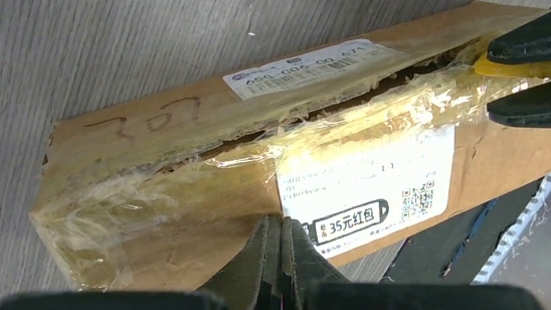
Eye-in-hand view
Taking leftward in the camera view as positive, is the sideways position of the QR code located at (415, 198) minus that of the gripper positive or negative?
(a) negative
(b) positive
Answer: (a)
If the box located at (362, 138) were pushed sideways toward the image's nearest edge, would it go left or right?
(a) left
(b) right
Answer: (b)
